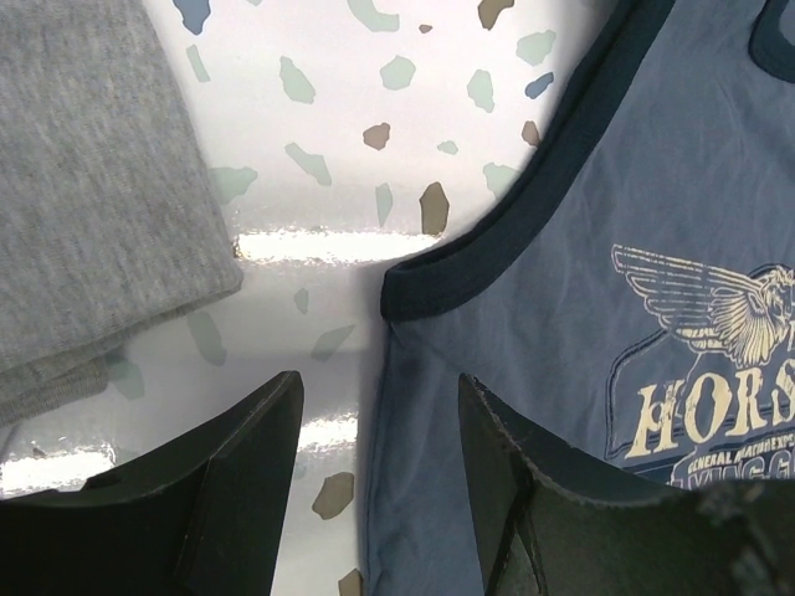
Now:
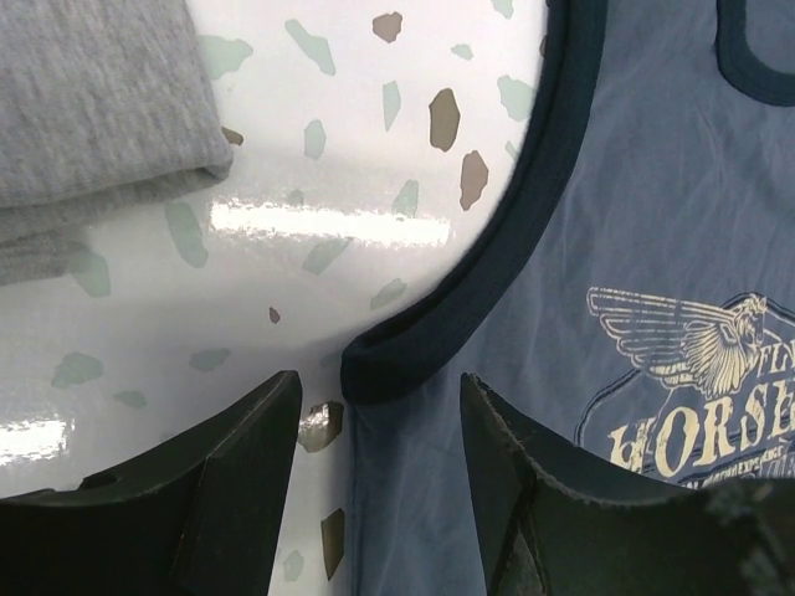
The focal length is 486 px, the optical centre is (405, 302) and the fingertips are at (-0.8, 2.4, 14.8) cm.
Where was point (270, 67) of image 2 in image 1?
[273, 186]
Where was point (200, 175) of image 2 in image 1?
[216, 291]
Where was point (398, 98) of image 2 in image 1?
[390, 197]
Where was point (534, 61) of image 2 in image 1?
[517, 147]
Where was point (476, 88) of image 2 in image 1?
[463, 178]
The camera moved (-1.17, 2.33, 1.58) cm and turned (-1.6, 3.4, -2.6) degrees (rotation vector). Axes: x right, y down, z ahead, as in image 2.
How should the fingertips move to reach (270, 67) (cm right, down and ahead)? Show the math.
In image 1: (273, 186)
Lens distortion: small
Without the rotation = (273, 186) rotated by (1.6, -3.4, 2.6) degrees = (246, 163)
Disparity in y = 163 - 67 = 96 px
Pixels from centre = 163 - 302 = -139 px
Depth = (focal length * move down - pixels from centre * move ahead) / disparity = (486 * 2.33 - (-139) * 1.58) / 96 = (1132.38 - (-219.62)) / 96 = 1352 / 96 = 14.1 cm
Right of the camera = (x - centre x) * depth / focal length = (270 - 405) * 14.1 / 486 = -3.9 cm
Down from the camera = (y - centre y) * depth / focal length = (67 - 302) * 14.1 / 486 = -6.8 cm
From the fingertips = (right, down, depth) - fingertips = (-3.9, -6.8, 14.1) - (-0.8, 2.4, 14.8) = (-3.1, -9.2, -0.7) cm
Would the fingertips close on that exact spot? no
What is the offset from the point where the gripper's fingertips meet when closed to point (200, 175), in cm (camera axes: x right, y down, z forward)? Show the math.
In image 1: (216, 291)
Lens distortion: small
Without the rotation = (216, 291) rotated by (1.6, -3.4, 2.6) degrees = (183, 267)
Disparity in y = 267 - 175 = 92 px
Pixels from centre = 267 - 302 = -35 px
Depth = (focal length * move down - pixels from centre * move ahead) / disparity = (486 * 2.33 - (-35) * 1.58) / 92 = (1132.38 - (-55.3)) / 92 = 1187.68 / 92 = 12.9 cm
Right of the camera = (x - centre x) * depth / focal length = (200 - 405) * 12.9 / 486 = -5.4 cm
Down from the camera = (y - centre y) * depth / focal length = (175 - 302) * 12.9 / 486 = -3.4 cm
From the fingertips = (right, down, depth) - fingertips = (-5.4, -3.4, 12.9) - (-0.8, 2.4, 14.8) = (-4.6, -5.8, -1.9) cm
Would the fingertips close on that exact spot? no
